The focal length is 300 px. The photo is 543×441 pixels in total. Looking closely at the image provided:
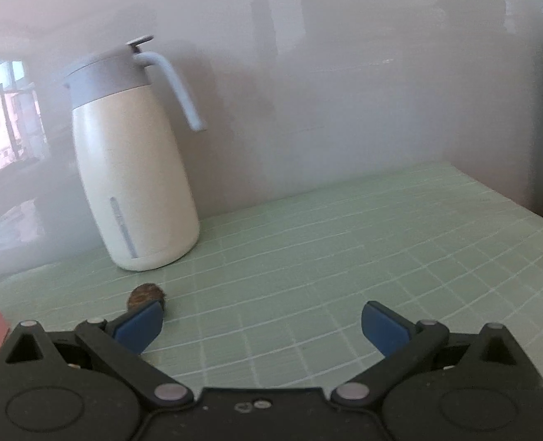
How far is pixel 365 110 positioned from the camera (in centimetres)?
46.4

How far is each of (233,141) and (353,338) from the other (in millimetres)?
324

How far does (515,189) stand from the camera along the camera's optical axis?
0.626m

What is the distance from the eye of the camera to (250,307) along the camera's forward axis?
0.887 ft

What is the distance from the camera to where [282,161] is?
1.532 feet

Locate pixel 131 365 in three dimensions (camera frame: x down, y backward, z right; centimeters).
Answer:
(3.5, -6.2, -3.3)

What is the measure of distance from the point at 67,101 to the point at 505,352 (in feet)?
1.684

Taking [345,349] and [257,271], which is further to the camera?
[257,271]

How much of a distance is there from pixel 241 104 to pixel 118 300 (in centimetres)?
30.8

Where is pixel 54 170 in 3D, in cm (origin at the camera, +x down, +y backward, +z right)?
(-8.1, -38.5, -33.4)

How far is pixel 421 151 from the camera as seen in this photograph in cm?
51.6

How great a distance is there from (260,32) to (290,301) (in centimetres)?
36.4

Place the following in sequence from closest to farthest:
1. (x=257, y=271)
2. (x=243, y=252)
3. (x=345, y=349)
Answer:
(x=345, y=349), (x=257, y=271), (x=243, y=252)

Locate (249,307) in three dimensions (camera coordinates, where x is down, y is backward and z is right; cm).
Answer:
(7.8, -27.1, -2.0)

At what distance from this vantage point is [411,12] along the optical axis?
0.410m

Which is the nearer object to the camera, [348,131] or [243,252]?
[243,252]

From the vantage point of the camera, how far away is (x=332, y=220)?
389mm

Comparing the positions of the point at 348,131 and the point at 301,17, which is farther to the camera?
the point at 348,131

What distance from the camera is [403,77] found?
0.455 metres

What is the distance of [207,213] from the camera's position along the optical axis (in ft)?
1.548

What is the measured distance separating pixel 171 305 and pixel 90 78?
0.257 metres

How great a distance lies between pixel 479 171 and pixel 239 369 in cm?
64.5

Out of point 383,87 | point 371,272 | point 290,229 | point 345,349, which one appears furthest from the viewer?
point 383,87
